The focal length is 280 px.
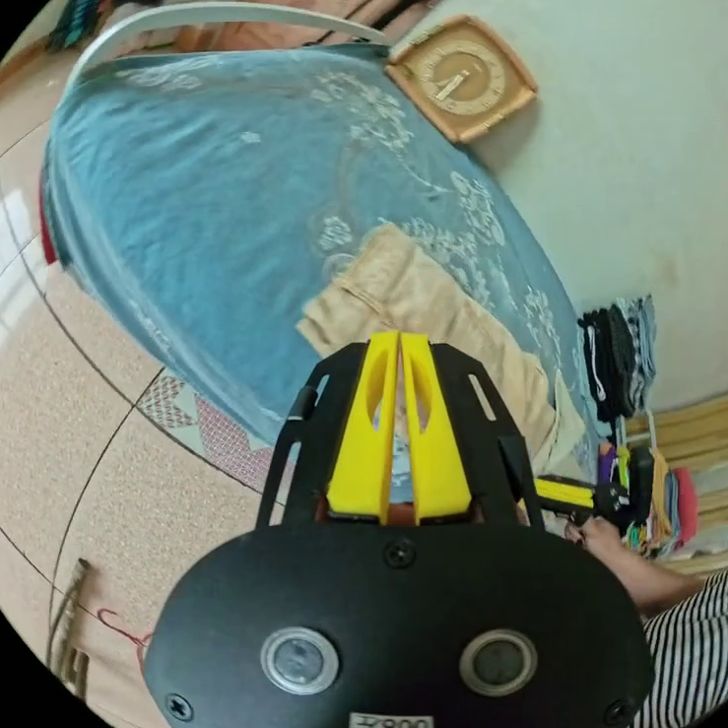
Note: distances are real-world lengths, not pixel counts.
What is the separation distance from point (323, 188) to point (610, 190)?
4.138 feet

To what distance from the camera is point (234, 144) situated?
32.2 centimetres

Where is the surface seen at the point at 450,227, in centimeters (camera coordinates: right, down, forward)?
(21.7, -35.3, 63.6)

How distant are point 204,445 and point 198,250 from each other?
74.1 cm

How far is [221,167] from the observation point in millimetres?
306

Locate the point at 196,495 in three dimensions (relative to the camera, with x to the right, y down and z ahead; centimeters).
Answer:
(-55.1, 42.5, 76.4)

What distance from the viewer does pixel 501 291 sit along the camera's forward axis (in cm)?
72.3

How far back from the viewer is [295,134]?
0.398 m

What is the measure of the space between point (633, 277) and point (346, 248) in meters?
1.512

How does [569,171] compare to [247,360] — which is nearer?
[247,360]

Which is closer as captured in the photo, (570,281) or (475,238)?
(475,238)

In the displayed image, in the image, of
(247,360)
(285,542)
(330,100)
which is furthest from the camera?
(330,100)

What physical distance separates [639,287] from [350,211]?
1546 millimetres

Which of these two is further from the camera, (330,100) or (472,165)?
(472,165)

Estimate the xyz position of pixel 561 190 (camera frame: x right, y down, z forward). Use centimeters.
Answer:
(86.3, -77.3, 87.9)

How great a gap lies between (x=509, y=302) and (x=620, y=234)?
86.6 centimetres

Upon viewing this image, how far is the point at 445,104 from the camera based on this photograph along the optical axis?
2.419ft

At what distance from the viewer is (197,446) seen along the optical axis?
803 mm

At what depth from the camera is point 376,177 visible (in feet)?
1.663

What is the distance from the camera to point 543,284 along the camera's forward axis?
39.05 inches

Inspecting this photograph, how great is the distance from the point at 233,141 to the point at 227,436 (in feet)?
2.723

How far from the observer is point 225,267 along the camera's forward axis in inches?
11.71

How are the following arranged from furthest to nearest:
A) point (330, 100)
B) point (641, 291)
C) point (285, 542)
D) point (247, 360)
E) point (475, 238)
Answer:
point (641, 291) > point (475, 238) > point (330, 100) > point (247, 360) > point (285, 542)
